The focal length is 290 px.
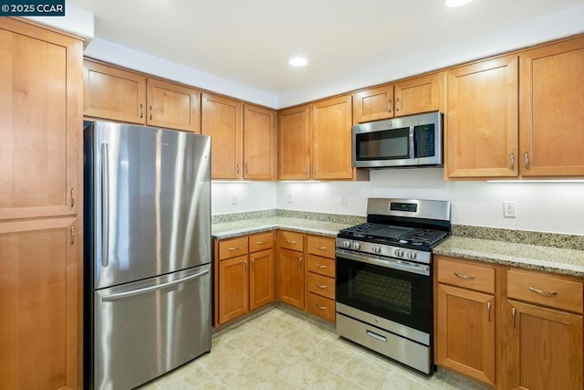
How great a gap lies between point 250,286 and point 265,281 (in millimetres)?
209

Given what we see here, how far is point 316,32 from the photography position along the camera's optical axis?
2.07m

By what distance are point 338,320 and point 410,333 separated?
25.1 inches

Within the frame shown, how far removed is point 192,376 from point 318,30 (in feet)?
8.62

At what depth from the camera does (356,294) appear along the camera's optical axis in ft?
8.04

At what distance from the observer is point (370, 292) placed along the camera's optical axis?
93.0 inches

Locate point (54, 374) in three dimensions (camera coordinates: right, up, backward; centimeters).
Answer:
(-138, -105, -170)

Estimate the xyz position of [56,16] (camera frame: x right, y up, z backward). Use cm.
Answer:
(-135, 102, -167)

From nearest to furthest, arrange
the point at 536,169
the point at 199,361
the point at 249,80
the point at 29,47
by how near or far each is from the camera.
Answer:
the point at 29,47, the point at 536,169, the point at 199,361, the point at 249,80

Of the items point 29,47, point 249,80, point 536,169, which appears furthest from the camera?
point 249,80

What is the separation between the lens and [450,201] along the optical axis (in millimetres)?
2506

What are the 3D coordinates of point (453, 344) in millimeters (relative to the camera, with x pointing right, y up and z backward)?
(1104, -1026, -2000)

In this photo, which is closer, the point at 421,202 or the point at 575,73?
the point at 575,73

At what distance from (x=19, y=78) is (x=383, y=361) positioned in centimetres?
300

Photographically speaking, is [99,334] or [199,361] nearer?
[99,334]

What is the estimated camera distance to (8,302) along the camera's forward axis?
5.08 feet

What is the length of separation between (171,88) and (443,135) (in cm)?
232

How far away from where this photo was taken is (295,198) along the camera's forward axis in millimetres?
3707

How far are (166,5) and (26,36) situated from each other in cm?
76

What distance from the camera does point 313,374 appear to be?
7.04 ft

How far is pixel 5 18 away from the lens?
1528mm

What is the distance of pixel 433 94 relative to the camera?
233 cm

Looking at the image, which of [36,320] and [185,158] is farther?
[185,158]
